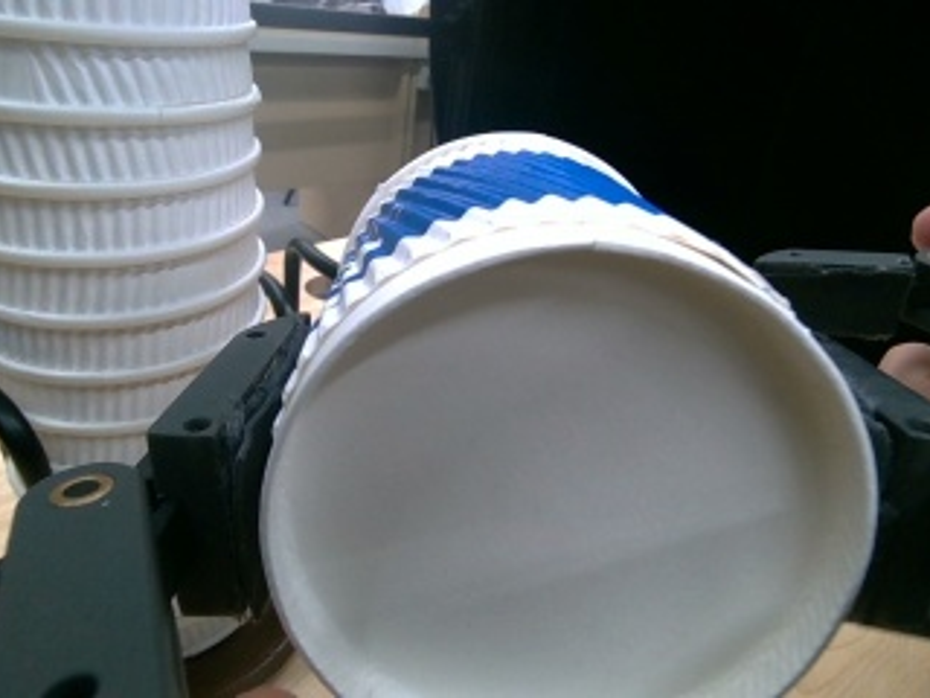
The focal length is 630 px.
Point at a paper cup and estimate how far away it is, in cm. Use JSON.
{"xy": [568, 492], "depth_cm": 7.3}
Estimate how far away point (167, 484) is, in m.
0.074
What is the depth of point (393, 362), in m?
0.069
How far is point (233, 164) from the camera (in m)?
0.156
